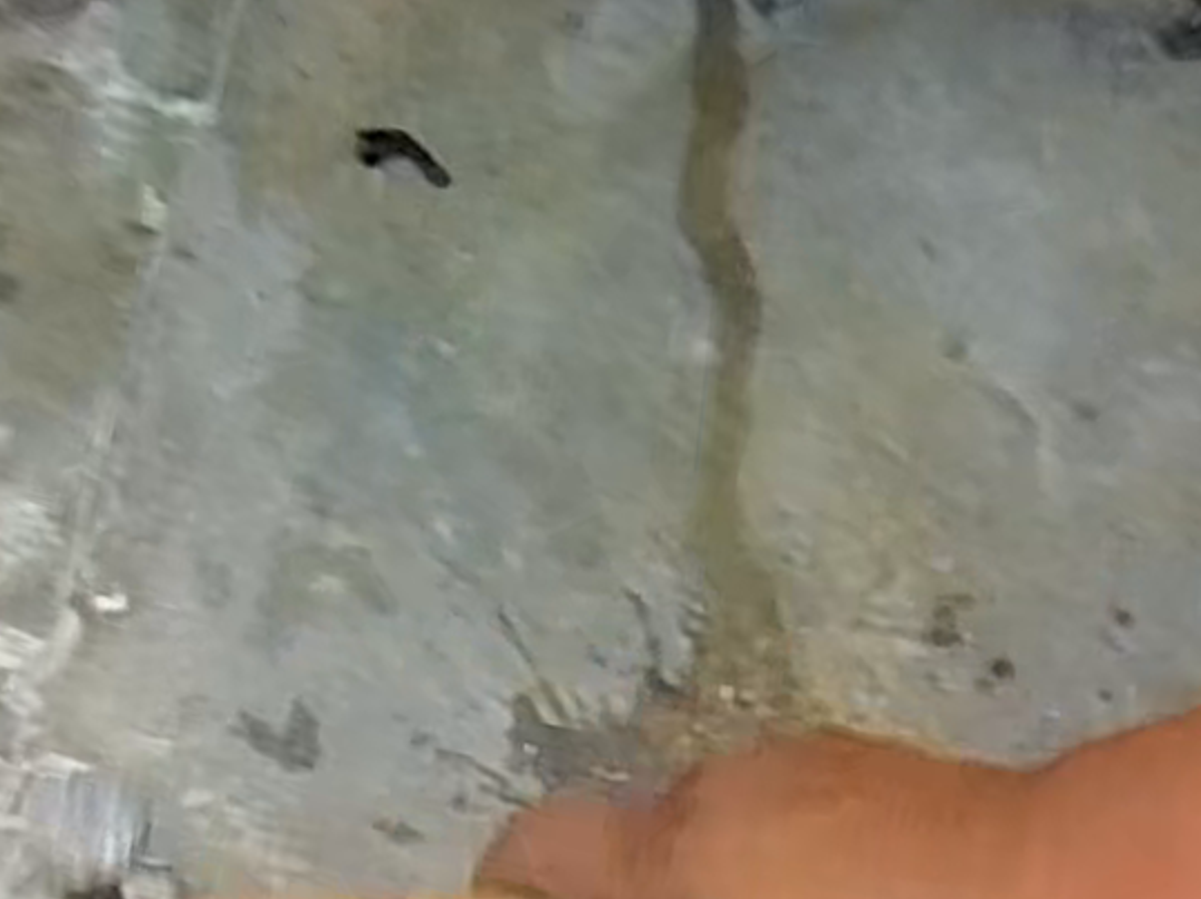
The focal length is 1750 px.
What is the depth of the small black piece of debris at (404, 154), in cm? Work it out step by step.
Opposite edges: (353, 145), (450, 173)
Physical size: about 4.2 cm
Size in pixels = sqrt((450 - 353)^2 + (173 - 145)^2) = 101 px
Depth = focal length * physical size / size in pixels = 1750 * 4.2 / 101 = 72.8 cm
